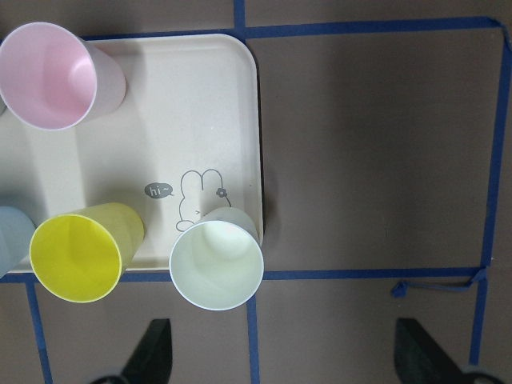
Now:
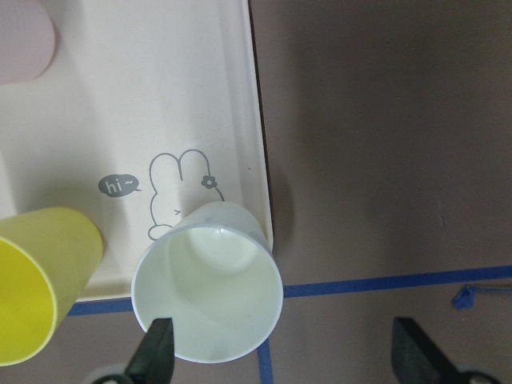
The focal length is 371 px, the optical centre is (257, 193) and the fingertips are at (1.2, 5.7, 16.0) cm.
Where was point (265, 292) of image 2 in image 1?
[253, 270]
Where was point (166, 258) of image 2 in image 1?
[190, 243]
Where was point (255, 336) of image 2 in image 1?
[244, 296]
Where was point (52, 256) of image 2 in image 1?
[119, 235]
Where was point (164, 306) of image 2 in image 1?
[187, 274]
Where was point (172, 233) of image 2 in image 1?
[194, 226]
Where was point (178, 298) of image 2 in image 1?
[195, 271]
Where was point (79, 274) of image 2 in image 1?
[132, 249]
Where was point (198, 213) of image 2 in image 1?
[213, 213]
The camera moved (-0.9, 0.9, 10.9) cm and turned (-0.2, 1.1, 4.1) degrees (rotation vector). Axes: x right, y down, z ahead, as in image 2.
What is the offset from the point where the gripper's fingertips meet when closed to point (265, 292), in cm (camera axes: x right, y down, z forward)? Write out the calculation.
Same point in image 1: (253, 270)
Lens distortion: small
Corrected for the turn = (253, 270) rotated by (0.2, -1.1, -4.1) degrees = (251, 269)
Disparity in y = 269 − 292 = -23 px
Pixels from centre = 269 − 193 = 76 px
Depth = (focal length × move down − pixels from centre × move ahead) ÷ disparity = (371 × 0.9 − 76 × 10.9) ÷ (-23) = (333.9 − 828.4) ÷ (-23) = -494.5 ÷ (-23) = 21.5 cm
Right of the camera = (x − centre x) × depth ÷ focal length = (265 − 257) × 21.5 ÷ 371 = 0.5 cm
Down from the camera = (y − centre y) × depth ÷ focal length = (292 − 193) × 21.5 ÷ 371 = 5.7 cm
From the fingertips = (right, down, depth) − fingertips = (0.5, 5.7, 21.5) − (1.2, 5.7, 16.0) = (-0.7, 0.0, 5.5) cm
If I closed now, would that point be between the fingertips? no
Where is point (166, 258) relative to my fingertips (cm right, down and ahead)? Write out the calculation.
Same point in image 1: (190, 243)
Lens distortion: small
Corrected for the turn = (190, 243) rotated by (0.2, -1.1, -4.1) degrees = (186, 247)
Disparity in x = 186 − 166 = 20 px
Pixels from centre = 186 − 257 = -71 px
Depth = (focal length × move right − pixels from centre × move ahead) ÷ disparity = (371 × (-0.9) − (-71) × 10.9) ÷ 20 = (-333.9 − (-773.9)) ÷ 20 = 440 ÷ 20 = 22.0 cm
Right of the camera = (x − centre x) × depth ÷ focal length = (166 − 257) × 22.0 ÷ 371 = -5.4 cm
Down from the camera = (y − centre y) × depth ÷ focal length = (258 − 193) × 22.0 ÷ 371 = 3.9 cm
From the fingertips = (right, down, depth) − fingertips = (-5.4, 3.9, 22.0) − (1.2, 5.7, 16.0) = (-6.6, -1.8, 6.0) cm
If I closed now, would that point be between the fingertips? no
